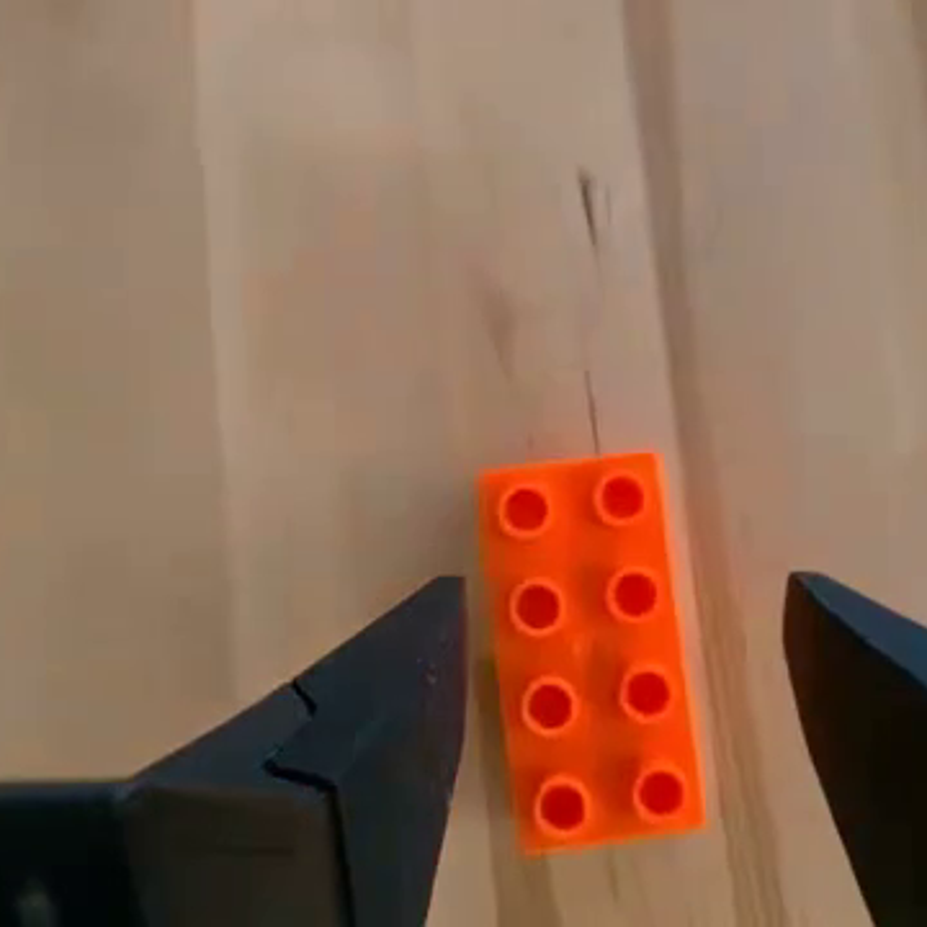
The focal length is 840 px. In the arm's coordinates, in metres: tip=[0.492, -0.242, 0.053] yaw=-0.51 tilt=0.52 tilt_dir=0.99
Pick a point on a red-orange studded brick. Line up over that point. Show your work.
Red-orange studded brick: at (593, 652)
Spot straight below the gripper: (611, 607)
Gap right in the image: about -0.003 m
Gap up in the image: about -0.007 m
Image right, in the arm's axes = (cos(yaw), sin(yaw)) = (cos(-0.51), sin(-0.51)) = (0.873, -0.488)
Image up, in the arm's axes = (-sin(yaw), cos(yaw)) = (0.488, 0.873)
Move = gap right * image right + gap up * image up = -0.003 * (0.873, -0.488) + (-0.007) * (0.488, 0.873) = (-0.006, -0.005) m
Goal = tip + move = (0.492, -0.242) + (-0.006, -0.005) = (0.486, -0.247) m
Distance to move = sqrt((-0.006)^2 + (-0.005)^2) = 0.008 m
Lined up before the move (within 0.02 m)? 0.008 < 0.02, so yes
